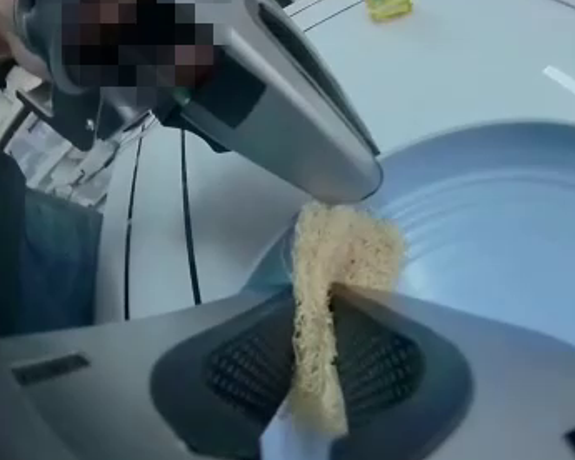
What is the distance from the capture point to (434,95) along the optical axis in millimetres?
143

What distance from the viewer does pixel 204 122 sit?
0.240 ft

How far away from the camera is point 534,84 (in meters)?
0.106

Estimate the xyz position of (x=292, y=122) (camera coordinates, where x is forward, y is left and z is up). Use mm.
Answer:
(72, -1, 33)

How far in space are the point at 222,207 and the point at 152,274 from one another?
0.264ft

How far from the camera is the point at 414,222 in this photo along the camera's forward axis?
0.388ft

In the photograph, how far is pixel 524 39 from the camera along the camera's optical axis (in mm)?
114

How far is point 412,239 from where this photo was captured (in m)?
0.126

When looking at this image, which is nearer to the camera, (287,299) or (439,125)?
(287,299)

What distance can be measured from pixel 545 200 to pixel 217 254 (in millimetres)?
195

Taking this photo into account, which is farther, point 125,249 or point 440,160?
point 125,249

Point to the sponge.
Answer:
[339, 244]

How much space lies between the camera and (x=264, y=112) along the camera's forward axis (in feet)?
0.229

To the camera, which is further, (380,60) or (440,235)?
(380,60)

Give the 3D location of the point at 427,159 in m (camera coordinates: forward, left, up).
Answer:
(0.102, -0.065, 0.030)

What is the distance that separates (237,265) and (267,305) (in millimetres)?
80

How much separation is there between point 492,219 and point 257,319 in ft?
0.366

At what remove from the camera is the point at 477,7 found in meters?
0.144
